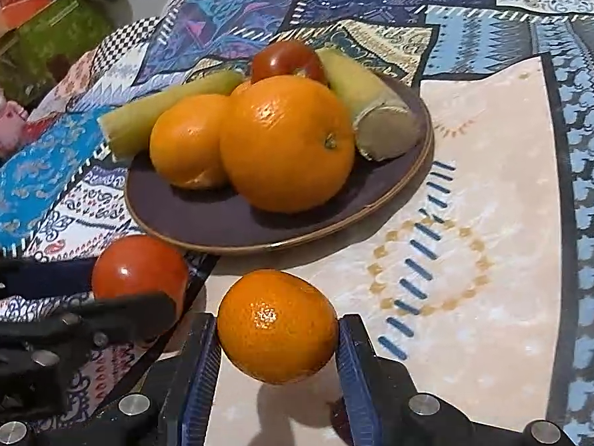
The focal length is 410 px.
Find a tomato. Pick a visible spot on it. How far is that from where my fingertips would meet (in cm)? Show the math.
Where the fingertips would meet: at (276, 341), depth ≈ 12.9 cm
Tomato: at (284, 57), depth ≈ 22.6 cm
Forward = object depth − fingertip depth = 22.6 − 12.9 = 9.7 cm
Right of the fingertips ≈ 0.5 cm
Down from the fingertips ≈ -13.5 cm
Distance = √(forward² + right² + down²) = √(9.7² + 0.5² + (-13.5)²) = 16.6 cm
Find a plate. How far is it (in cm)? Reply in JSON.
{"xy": [221, 223], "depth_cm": 22.5}
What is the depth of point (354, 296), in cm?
17.5
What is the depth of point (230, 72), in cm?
28.7
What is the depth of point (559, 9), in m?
0.28
